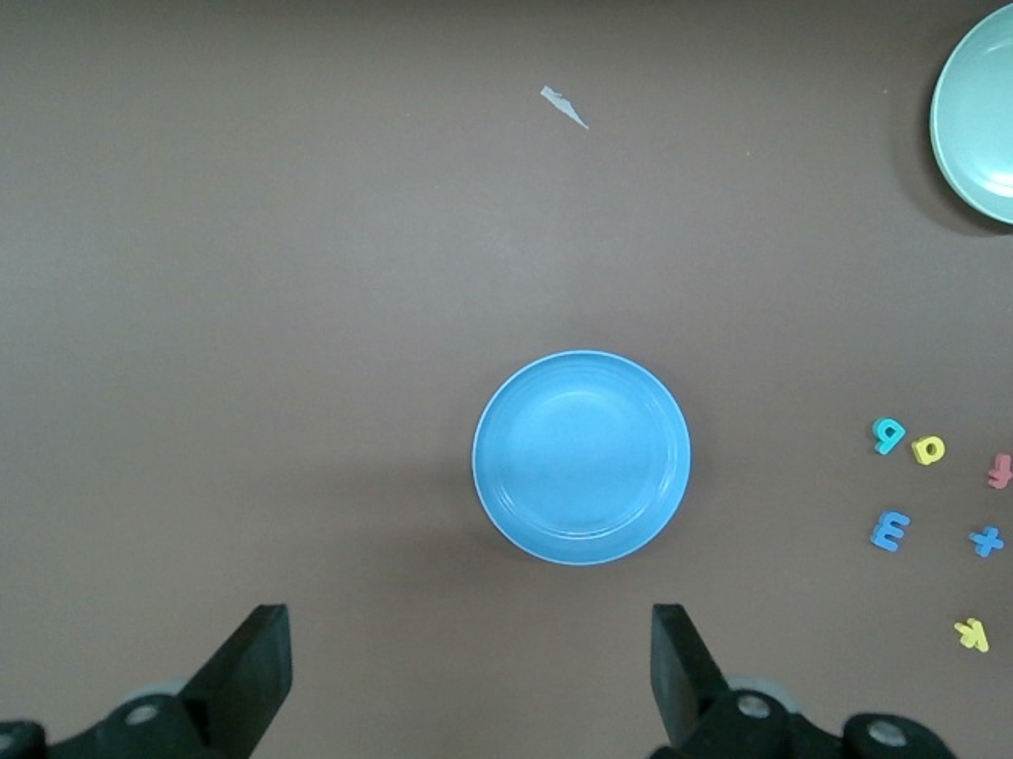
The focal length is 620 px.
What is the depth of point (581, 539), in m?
0.57
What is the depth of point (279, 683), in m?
0.14
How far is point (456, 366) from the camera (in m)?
0.57
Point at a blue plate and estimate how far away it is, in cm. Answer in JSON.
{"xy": [581, 435], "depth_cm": 56.9}
